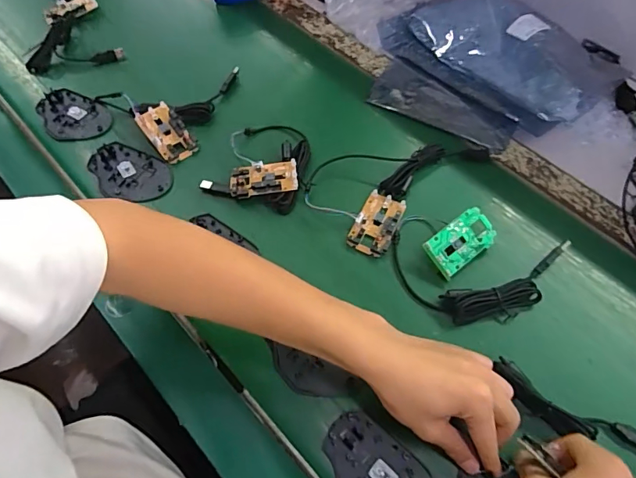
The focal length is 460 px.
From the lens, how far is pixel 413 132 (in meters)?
0.604

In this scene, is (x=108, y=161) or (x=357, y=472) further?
(x=108, y=161)

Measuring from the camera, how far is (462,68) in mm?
652

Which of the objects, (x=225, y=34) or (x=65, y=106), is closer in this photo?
(x=65, y=106)

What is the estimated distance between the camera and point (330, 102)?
2.092ft

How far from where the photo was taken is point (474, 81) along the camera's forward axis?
63.9 cm

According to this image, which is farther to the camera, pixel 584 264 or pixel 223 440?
pixel 584 264

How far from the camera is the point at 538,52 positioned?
0.632 meters

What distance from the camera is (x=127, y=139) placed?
0.591 meters

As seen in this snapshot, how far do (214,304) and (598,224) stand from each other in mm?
459

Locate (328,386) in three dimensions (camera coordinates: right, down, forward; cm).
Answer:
(1.0, 13.7, 43.2)

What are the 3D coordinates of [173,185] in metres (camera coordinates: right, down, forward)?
(-0.173, -0.065, 0.549)

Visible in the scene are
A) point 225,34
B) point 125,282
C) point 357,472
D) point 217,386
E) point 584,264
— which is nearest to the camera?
point 125,282

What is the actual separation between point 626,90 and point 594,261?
30.7 cm

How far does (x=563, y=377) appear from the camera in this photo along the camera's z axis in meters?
0.444

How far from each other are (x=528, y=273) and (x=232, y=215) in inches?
13.34

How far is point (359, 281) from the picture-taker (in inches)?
19.72

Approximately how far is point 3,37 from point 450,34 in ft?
2.305

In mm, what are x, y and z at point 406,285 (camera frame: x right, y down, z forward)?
(96, 49, 496)

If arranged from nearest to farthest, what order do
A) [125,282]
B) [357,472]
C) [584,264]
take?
[125,282] → [357,472] → [584,264]

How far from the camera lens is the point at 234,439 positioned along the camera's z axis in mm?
417

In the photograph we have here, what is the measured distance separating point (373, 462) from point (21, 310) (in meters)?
0.296

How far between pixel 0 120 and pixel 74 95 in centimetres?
10.0
